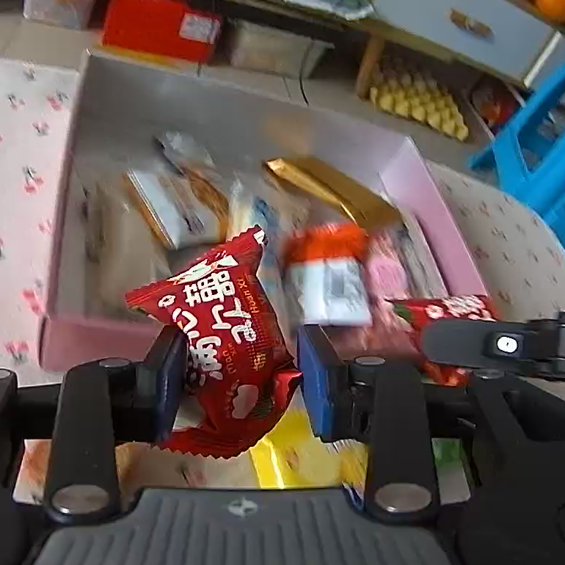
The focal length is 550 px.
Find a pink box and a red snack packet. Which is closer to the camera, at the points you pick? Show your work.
Pink box: pixel (125, 102), depth ≈ 35.6 cm
Red snack packet: pixel (214, 301), depth ≈ 15.0 cm
Compare the depths: 15.0 < 35.6
Closer: red snack packet
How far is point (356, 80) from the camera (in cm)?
130.0
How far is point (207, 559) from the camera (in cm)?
5.0
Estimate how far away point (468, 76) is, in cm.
151.2
